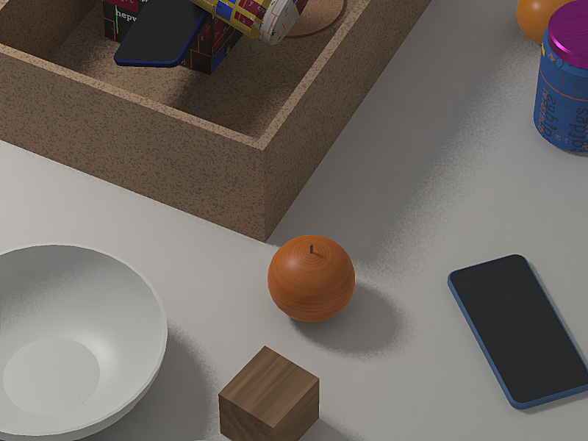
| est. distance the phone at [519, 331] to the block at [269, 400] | 0.24 metres |
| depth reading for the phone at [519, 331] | 1.72 metres |
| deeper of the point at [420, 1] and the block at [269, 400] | the point at [420, 1] |
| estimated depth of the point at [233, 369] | 1.70 metres |
